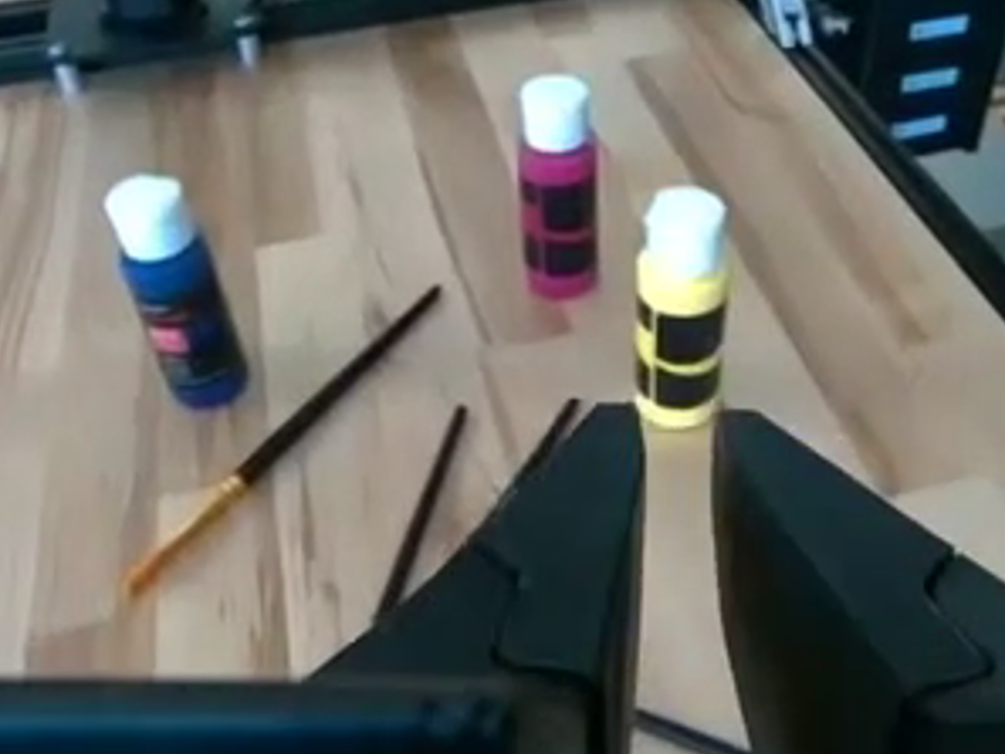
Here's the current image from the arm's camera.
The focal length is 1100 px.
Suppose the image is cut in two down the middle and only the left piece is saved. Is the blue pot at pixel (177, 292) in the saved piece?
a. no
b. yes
b
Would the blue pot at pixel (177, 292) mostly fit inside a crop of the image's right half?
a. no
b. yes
a
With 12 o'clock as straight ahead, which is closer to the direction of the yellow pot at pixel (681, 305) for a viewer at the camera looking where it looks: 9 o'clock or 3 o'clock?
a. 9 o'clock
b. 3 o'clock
b
